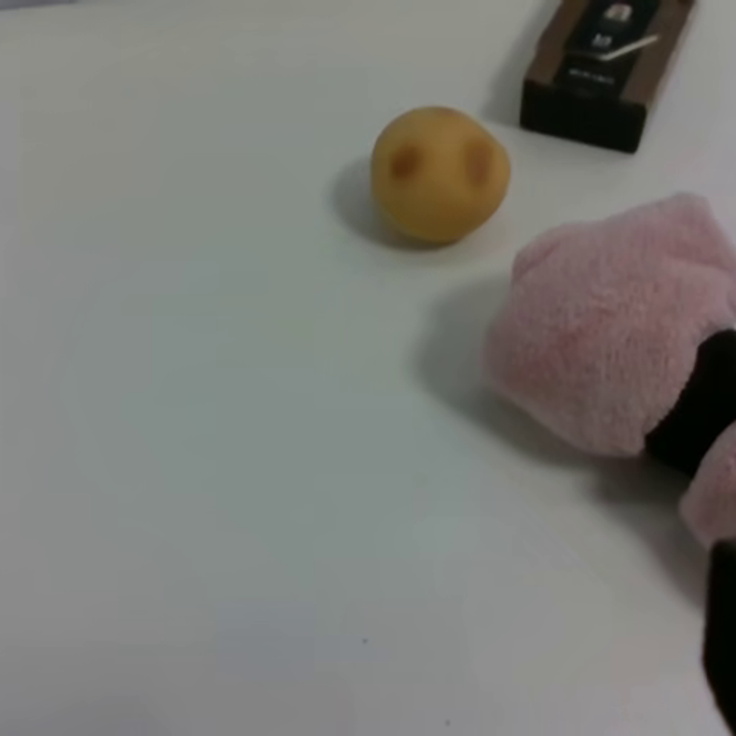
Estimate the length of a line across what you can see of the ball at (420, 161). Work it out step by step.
Actual size ≈ 6.9 cm
Endpoints: (386, 127), (482, 223)
Size in the image = √((482 − 386)² + (223 − 127)²) = 136 px
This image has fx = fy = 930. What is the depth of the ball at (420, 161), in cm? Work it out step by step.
Depth = focal length × actual size / size in the image = 930 × 6.9 / 136 = 47.2 cm
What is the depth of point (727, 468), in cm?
32.3
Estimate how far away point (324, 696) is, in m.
0.341
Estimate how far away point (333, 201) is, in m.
0.515
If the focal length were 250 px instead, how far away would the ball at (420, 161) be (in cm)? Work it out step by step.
Depth = focal length × actual size / size in the image = 250 × 6.9 / 136 = 12.7 cm
